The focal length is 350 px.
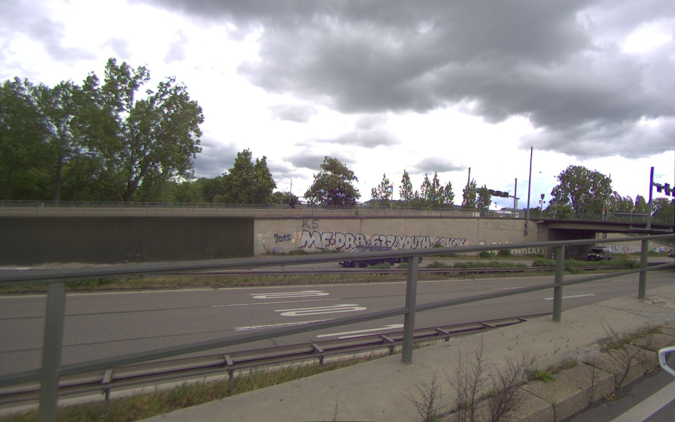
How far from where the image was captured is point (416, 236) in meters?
45.8

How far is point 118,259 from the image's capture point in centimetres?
2456

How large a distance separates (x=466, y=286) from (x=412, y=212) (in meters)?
23.8

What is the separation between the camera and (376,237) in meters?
42.1

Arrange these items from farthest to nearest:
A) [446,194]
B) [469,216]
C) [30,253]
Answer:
[446,194]
[469,216]
[30,253]

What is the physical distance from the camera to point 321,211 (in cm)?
4547

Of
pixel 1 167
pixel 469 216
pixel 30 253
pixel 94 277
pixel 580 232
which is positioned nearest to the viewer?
pixel 94 277

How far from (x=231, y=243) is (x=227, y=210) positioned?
7152mm

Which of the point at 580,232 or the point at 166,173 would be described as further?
the point at 580,232

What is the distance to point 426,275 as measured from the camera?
25439mm

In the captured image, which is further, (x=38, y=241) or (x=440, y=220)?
(x=440, y=220)

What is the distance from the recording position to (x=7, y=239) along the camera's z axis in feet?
81.7

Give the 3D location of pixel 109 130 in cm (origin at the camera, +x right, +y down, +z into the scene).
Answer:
(-2289, -792, 3442)

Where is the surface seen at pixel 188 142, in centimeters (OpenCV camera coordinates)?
(-1802, -807, 4116)

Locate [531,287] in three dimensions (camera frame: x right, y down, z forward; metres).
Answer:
(13.17, 4.86, 23.85)

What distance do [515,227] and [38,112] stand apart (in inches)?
2528

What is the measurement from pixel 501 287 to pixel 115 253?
28.4 m

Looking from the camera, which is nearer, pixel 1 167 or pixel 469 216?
pixel 1 167

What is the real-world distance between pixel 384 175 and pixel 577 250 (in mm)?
43021

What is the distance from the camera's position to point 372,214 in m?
41.6

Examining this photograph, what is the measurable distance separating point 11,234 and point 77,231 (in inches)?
151

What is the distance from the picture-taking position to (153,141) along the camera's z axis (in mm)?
39025

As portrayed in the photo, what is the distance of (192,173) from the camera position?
1743 inches
